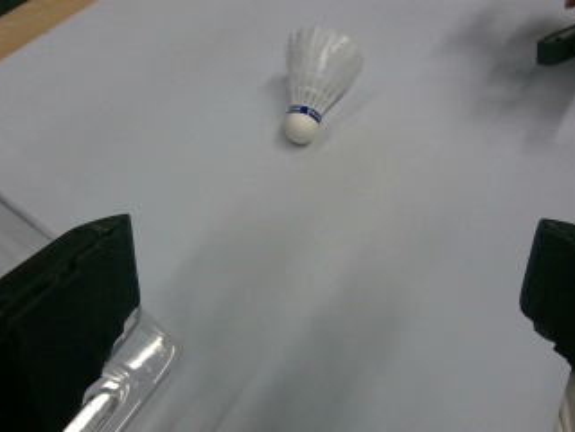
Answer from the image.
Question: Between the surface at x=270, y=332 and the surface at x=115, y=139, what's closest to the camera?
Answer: The surface at x=270, y=332.

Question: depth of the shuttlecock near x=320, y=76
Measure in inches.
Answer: 11.3 inches.

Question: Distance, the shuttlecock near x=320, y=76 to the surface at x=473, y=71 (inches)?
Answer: 6.2 inches.

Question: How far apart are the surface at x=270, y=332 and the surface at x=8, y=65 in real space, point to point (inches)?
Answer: 13.3 inches.

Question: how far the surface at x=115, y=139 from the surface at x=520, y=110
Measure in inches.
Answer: 13.0 inches.

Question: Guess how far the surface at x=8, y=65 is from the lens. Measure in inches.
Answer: 13.8 inches.

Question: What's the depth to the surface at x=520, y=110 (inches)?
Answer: 12.6 inches.

